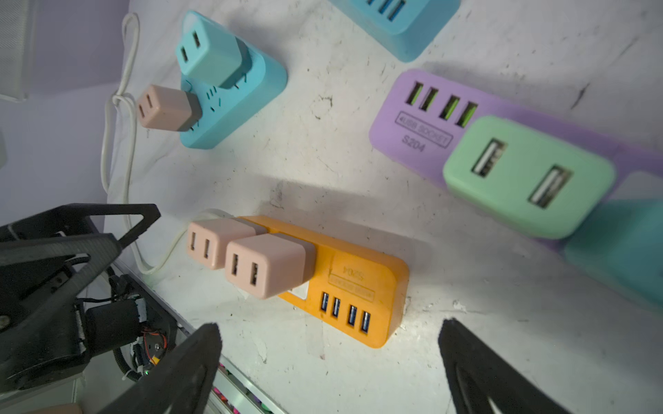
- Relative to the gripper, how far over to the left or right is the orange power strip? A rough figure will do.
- 0.02m to the right
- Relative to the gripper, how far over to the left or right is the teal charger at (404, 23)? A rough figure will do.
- 0.05m to the right
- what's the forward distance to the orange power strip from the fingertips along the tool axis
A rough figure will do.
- 0.05m
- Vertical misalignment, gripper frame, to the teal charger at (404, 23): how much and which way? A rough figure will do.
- 0.11m up
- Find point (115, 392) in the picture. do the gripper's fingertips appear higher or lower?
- higher
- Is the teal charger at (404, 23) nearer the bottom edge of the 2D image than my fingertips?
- no
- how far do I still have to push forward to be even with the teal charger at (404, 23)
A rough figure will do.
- 0.11m
